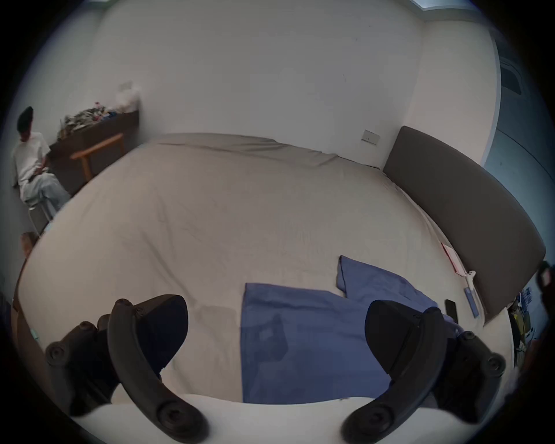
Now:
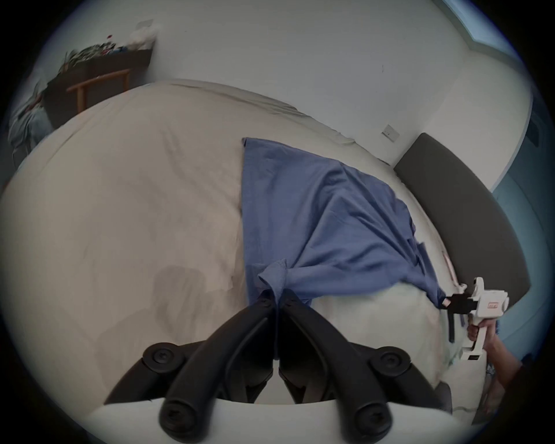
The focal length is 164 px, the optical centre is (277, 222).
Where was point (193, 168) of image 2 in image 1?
[176, 234]
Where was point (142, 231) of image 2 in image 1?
[149, 279]
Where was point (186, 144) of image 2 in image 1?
[171, 214]
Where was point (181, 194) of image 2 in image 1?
[169, 255]
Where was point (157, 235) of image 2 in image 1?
[158, 281]
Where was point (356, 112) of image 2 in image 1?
[330, 127]
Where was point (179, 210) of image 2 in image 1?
[168, 265]
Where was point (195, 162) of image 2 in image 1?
[177, 229]
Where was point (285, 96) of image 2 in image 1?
[261, 131]
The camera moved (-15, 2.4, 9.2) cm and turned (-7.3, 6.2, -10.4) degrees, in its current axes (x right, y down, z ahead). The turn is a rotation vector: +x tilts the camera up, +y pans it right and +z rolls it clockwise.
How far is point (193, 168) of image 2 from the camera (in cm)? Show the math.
In image 1: (176, 234)
Lens distortion: too large to triangulate
Depth ≈ 23.5 cm
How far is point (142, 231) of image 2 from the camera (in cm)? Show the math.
In image 1: (149, 279)
Lens distortion: too large to triangulate
Depth ≈ 14.2 cm
